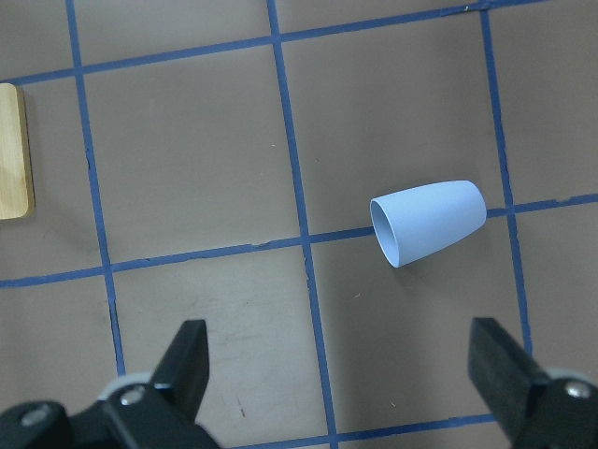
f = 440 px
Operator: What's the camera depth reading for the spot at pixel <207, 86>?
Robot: The spot at pixel <207, 86> sits about 20.2 in away.
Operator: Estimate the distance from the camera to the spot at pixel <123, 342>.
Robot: Estimated at 20.5 in.
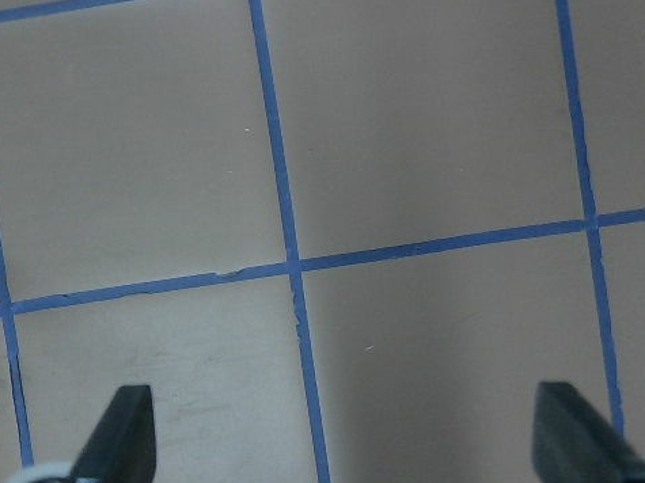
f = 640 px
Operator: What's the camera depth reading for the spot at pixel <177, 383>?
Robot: The spot at pixel <177, 383> sits about 20.1 in away.
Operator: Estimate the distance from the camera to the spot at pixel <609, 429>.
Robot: Estimated at 4.8 in.
